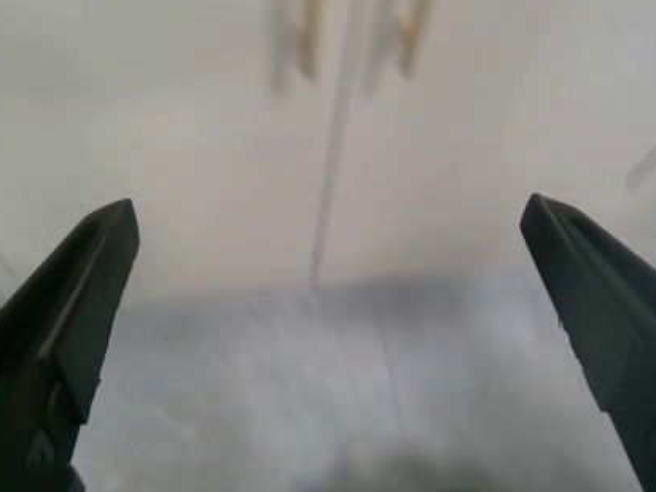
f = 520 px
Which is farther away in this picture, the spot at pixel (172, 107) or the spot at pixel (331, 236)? the spot at pixel (331, 236)
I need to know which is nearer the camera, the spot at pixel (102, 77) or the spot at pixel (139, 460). the spot at pixel (102, 77)
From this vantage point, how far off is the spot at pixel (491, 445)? 83.1 cm
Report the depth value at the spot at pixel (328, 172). 58.3 cm
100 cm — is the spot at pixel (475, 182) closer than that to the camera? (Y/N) Y
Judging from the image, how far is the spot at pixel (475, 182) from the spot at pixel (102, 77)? 44.5 cm
